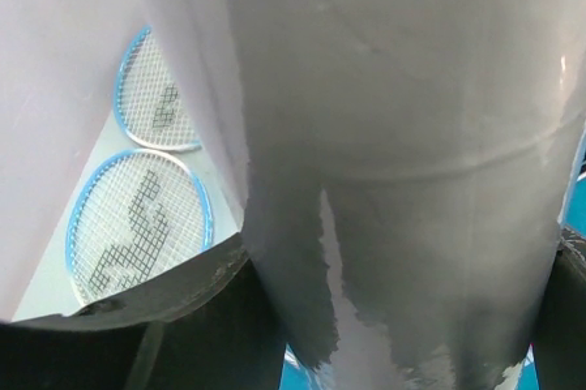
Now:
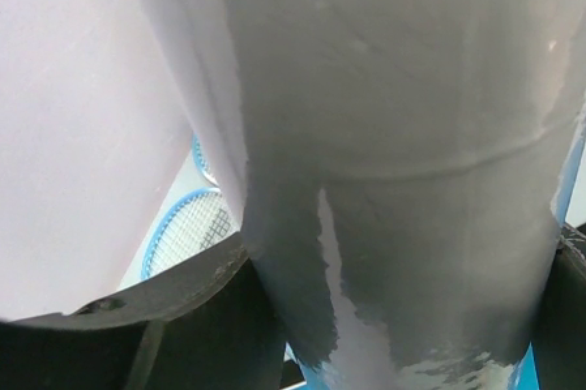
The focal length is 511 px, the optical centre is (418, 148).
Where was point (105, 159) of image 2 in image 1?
[11, 122]
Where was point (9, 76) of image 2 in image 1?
out of view
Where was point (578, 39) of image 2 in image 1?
moved
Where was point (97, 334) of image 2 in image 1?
on the gripper
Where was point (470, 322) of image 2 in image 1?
moved
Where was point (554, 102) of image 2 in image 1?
moved
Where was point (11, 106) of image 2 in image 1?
out of view
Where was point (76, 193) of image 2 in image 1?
out of view
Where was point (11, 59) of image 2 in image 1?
out of view
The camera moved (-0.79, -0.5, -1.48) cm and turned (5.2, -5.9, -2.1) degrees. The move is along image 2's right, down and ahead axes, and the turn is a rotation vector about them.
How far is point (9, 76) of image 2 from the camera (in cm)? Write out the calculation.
Match in image 1: out of view, so can't triangulate
Depth ~ 53.5 cm
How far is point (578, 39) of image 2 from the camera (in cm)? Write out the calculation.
Match in image 1: it moved, so can't triangulate
Depth ~ 6.2 cm
